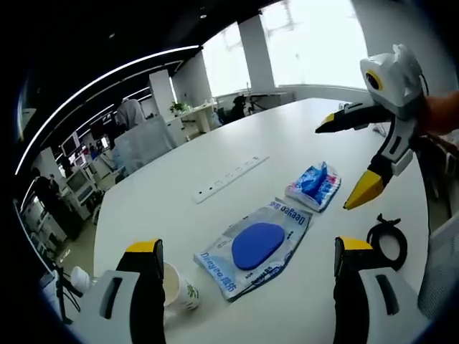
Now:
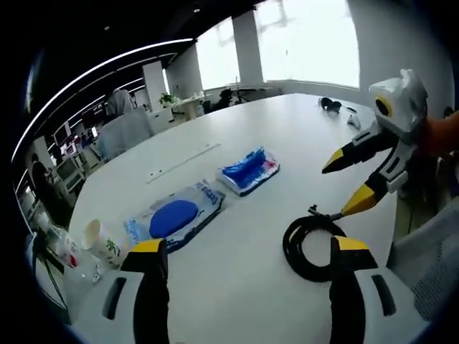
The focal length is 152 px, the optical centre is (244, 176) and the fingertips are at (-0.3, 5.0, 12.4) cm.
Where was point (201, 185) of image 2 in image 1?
[279, 205]
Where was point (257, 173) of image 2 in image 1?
[325, 189]
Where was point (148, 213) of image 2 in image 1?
[223, 241]
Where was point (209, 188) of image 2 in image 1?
[289, 207]
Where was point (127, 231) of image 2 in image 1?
[203, 266]
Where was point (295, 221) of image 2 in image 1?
[370, 231]
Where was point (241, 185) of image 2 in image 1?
[318, 202]
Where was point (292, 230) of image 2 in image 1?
[370, 238]
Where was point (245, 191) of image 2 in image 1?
[322, 208]
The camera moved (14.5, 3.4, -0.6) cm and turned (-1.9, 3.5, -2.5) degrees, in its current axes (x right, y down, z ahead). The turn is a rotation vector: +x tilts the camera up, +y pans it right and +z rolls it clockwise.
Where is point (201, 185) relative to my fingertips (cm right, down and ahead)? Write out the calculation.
Same point in image 1: (279, 205)
Lens distortion: small
With the camera's turn undone = (279, 205) rotated by (1.9, -3.5, 2.5) degrees = (268, 201)
Parallax in x = 268 - 201 = 67 px
Pixels from centre = 268 - 244 = 24 px
Depth = (focal length * move right - pixels from centre * move ahead) / parallax = (152 * 14.5 - 24 * (-0.6)) / 67 = (2204 - (-14.4)) / 67 = 2218.4 / 67 = 33.1 cm
Right of the camera ≈ -9.5 cm
Down from the camera ≈ 2.1 cm
From the fingertips = (right, down, depth) - fingertips = (-9.5, 2.1, 33.1) - (-0.3, 5.0, 12.4) = (-9.2, -2.9, 20.7) cm
Would closing now pinch that exact spot? no
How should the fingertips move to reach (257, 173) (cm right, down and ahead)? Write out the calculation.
Same point in image 1: (325, 189)
Lens distortion: too large to triangulate
Depth by eye ≈ 34.9 cm
Right of the camera = (x - centre x) * depth / focal length = (257 - 244) * 34.9 / 152 = 3.0 cm
Down from the camera = (y - centre y) * depth / focal length = (173 - 176) * 34.9 / 152 = -0.7 cm
From the fingertips = (right, down, depth) - fingertips = (3.0, -0.7, 34.9) - (-0.3, 5.0, 12.4) = (3.3, -5.7, 22.5) cm
Would closing now pinch that exact spot? no
